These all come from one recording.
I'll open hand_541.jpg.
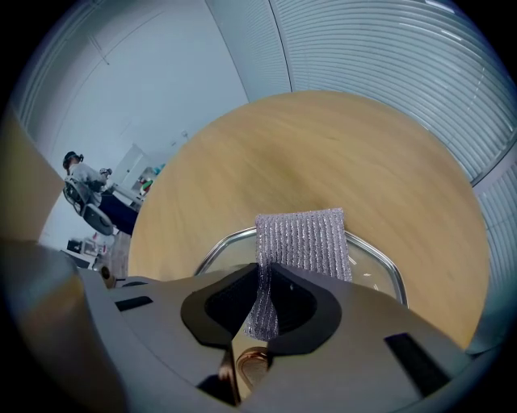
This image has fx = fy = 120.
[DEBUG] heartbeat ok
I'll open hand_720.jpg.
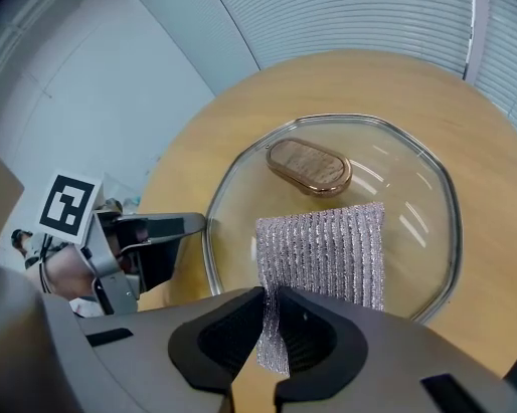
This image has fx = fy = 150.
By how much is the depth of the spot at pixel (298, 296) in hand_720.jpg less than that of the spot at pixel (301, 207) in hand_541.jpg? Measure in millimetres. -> 84 mm.
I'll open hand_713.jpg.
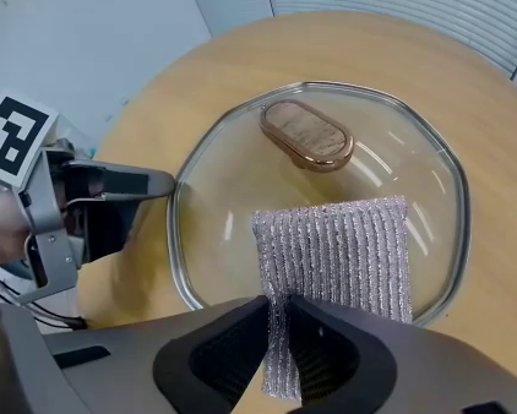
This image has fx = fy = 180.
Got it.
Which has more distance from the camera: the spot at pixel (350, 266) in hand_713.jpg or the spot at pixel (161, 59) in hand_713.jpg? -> The spot at pixel (161, 59) in hand_713.jpg.
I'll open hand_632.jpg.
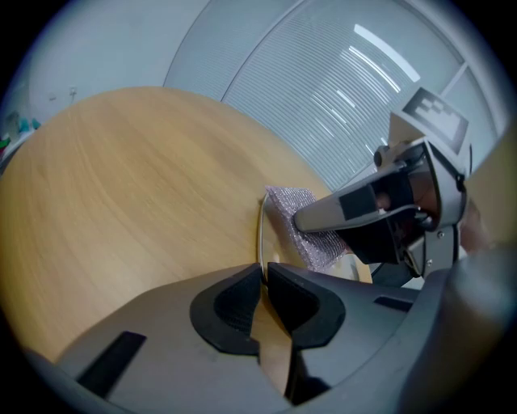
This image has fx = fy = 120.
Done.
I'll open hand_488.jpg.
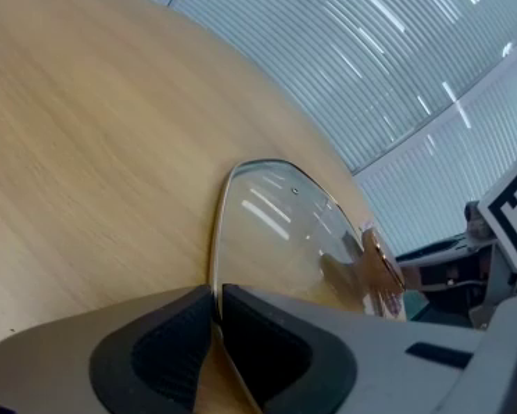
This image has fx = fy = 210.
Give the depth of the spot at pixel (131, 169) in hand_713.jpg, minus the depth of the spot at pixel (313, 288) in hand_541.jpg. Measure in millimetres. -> 93 mm.
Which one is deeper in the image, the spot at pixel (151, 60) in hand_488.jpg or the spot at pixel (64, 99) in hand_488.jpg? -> The spot at pixel (151, 60) in hand_488.jpg.
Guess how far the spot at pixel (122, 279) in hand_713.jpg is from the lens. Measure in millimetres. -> 193 mm.
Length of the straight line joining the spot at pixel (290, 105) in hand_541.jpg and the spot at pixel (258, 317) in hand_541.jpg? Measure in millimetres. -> 519 mm.
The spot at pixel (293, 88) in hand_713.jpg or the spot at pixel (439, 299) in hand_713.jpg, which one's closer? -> The spot at pixel (439, 299) in hand_713.jpg.
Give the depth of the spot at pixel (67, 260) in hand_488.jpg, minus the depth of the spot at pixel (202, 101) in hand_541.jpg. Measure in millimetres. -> -1159 mm.
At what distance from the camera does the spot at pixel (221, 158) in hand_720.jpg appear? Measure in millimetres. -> 294 mm.
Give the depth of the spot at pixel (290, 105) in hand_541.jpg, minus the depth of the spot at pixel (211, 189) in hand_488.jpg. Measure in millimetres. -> 171 mm.
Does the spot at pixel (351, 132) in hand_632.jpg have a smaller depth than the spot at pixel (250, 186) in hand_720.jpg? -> No.
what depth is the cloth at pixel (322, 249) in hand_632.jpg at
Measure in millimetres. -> 125 mm.
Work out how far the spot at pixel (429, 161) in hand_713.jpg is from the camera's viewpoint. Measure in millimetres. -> 137 mm.
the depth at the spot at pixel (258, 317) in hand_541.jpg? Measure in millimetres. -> 97 mm.
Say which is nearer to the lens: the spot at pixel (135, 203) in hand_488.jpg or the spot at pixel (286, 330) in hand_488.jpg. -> The spot at pixel (286, 330) in hand_488.jpg.
